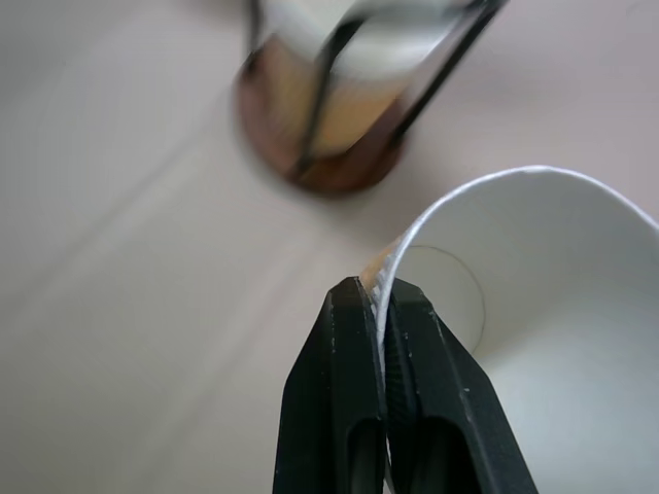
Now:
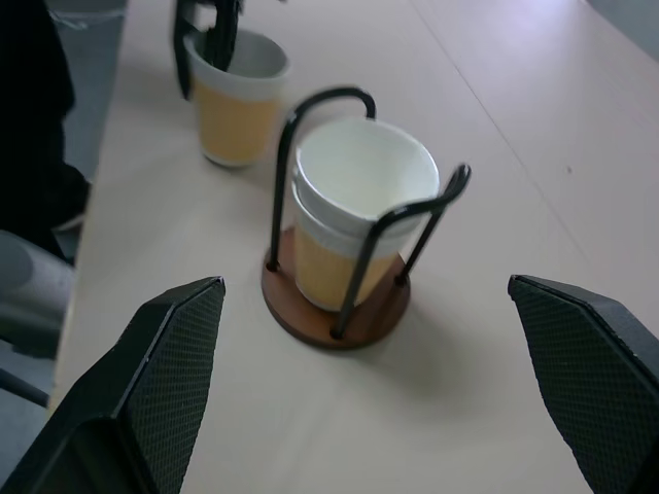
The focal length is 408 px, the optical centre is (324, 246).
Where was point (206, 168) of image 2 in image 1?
out of view
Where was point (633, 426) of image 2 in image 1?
on the gripper
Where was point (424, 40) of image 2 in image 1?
out of view
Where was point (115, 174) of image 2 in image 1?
out of view
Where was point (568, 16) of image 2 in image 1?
out of view
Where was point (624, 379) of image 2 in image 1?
on the gripper
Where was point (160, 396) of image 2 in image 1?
on the gripper
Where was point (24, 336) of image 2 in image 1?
out of view
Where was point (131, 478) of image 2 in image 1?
on the gripper
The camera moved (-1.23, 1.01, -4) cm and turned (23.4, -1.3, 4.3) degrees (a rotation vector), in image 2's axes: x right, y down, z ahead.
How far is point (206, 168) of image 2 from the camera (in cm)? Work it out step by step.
Match in image 1: out of view, so can't triangulate
Depth ≈ 33.5 cm
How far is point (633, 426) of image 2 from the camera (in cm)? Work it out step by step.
Match in image 1: it moves with the camera, so can't triangulate
Depth ≈ 6.2 cm
